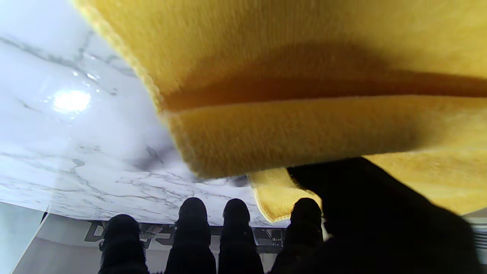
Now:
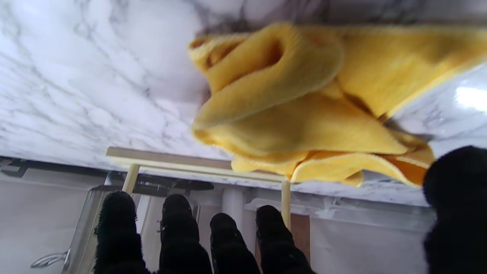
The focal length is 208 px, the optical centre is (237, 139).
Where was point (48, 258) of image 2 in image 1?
out of view
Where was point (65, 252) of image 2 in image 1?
out of view
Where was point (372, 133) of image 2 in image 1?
out of view
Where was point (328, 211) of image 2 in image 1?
out of view
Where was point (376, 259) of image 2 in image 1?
out of view
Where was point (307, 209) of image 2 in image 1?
out of view
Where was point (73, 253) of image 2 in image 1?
out of view
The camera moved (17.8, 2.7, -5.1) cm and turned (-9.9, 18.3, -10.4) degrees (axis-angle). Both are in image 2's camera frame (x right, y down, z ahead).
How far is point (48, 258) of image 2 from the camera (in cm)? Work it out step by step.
In image 1: out of view, so can't triangulate
Depth: about 43.4 cm
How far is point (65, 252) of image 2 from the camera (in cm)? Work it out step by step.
In image 1: out of view, so can't triangulate
Depth: about 44.9 cm
